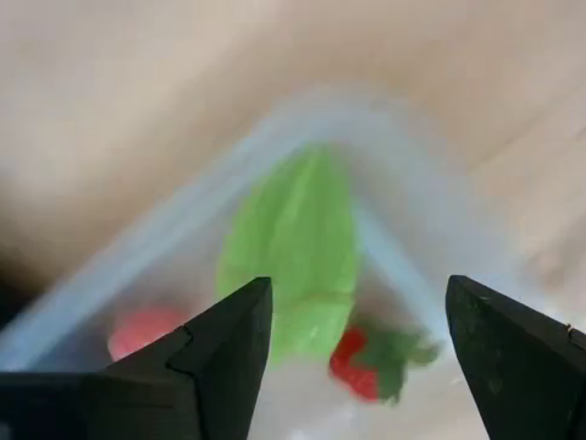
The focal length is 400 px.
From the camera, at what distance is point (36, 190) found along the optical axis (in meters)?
0.164

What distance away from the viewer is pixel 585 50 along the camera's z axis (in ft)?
0.448

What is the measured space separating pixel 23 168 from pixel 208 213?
7.4cm

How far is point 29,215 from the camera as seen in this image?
0.555 ft

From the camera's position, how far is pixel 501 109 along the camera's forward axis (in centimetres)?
14.5

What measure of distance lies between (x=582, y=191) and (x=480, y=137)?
51mm

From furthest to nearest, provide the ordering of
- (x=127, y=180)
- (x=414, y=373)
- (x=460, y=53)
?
(x=414, y=373) → (x=127, y=180) → (x=460, y=53)

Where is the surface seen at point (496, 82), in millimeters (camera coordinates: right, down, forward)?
(75, -51, 142)

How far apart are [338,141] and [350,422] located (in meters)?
0.145

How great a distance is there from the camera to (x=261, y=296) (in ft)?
0.326

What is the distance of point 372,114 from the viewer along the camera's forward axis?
0.148 m

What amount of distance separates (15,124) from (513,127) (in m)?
0.190

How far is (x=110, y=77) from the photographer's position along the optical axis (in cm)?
14.7

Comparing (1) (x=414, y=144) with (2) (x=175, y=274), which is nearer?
(1) (x=414, y=144)

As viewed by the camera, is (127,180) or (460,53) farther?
(127,180)

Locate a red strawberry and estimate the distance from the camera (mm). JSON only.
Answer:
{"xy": [365, 359], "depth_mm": 181}

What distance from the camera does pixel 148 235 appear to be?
17.0 cm

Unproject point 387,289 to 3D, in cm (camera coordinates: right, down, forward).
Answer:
(4.3, 3.1, 17.5)
